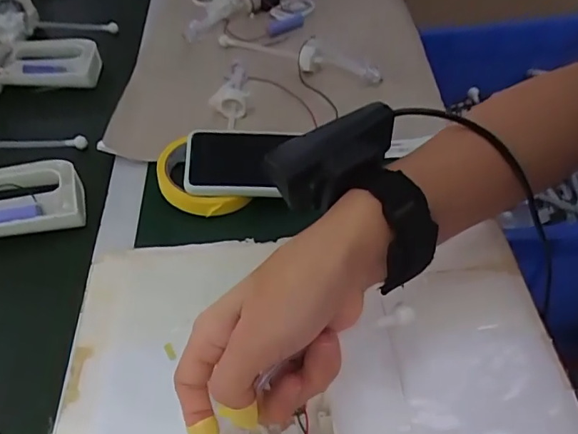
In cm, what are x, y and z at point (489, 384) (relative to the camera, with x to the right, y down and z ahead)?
(13.5, 11.3, 32.2)

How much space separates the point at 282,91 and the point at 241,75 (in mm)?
55

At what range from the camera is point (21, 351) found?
0.400m

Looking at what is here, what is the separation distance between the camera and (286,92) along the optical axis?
60.6cm

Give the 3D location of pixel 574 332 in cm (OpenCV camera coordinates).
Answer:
(32.3, 13.3, 54.9)

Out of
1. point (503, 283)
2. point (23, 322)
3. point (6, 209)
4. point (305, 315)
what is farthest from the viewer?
point (6, 209)

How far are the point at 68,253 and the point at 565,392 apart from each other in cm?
42.0

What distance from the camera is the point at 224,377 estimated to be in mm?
219

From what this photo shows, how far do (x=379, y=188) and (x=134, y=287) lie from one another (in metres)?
0.238

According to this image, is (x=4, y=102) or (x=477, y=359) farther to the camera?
(x=4, y=102)

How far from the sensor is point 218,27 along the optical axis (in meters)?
0.717

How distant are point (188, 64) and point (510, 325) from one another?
550 millimetres

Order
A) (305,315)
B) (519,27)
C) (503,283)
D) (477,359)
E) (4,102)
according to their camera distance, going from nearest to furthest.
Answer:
(305,315) < (477,359) < (503,283) < (4,102) < (519,27)

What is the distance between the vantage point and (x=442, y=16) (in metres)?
1.056

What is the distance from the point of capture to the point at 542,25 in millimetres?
763

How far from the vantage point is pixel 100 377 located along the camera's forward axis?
0.336 metres

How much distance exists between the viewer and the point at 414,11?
96.2 centimetres

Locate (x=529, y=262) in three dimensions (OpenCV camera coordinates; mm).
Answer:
(226, 44, 465)

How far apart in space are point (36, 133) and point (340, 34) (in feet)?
1.782

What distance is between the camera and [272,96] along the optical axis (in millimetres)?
594

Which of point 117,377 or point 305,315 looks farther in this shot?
point 117,377

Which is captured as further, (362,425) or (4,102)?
(4,102)

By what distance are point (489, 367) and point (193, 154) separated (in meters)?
0.306
